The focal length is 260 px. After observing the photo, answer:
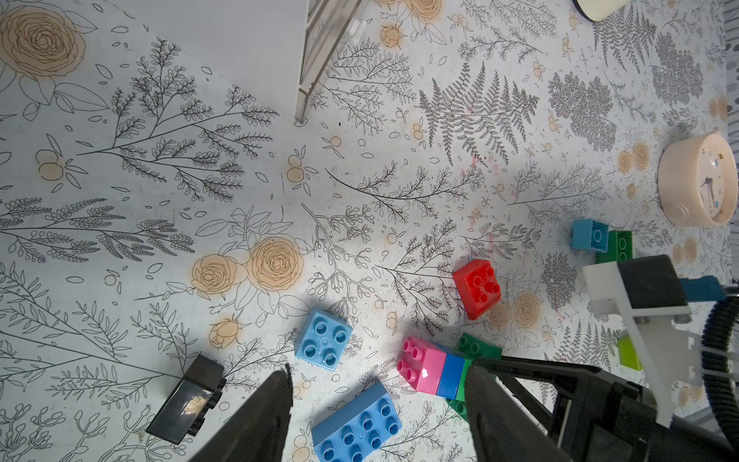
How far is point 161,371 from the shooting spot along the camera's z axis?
171mm

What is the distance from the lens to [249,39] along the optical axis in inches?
5.31

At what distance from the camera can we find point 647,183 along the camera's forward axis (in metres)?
0.372

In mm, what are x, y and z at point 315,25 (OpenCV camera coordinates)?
(-27, -89, 120)

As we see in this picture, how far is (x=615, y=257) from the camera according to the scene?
30.5 centimetres

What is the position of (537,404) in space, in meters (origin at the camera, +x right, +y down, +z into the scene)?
(0.138, 0.137, 0.220)

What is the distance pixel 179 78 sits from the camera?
177mm

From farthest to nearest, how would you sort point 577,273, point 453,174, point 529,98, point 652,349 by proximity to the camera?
1. point 577,273
2. point 529,98
3. point 453,174
4. point 652,349

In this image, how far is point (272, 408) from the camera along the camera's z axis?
0.257 feet

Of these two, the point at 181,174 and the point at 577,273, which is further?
the point at 577,273

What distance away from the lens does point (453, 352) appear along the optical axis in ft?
0.754

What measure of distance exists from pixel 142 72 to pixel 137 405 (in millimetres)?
201

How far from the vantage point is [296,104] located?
17.5 cm

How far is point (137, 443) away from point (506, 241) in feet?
1.095

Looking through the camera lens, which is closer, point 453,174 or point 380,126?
point 380,126

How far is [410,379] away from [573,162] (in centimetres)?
30.5

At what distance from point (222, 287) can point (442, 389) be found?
18.3 cm

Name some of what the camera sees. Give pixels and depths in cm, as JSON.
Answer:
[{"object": "pink brick", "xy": [420, 366], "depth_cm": 20.5}, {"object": "black brick", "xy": [188, 399], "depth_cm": 14.9}, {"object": "light blue long brick", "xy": [356, 423], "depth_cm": 19.7}, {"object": "light blue square brick", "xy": [324, 340], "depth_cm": 18.9}]
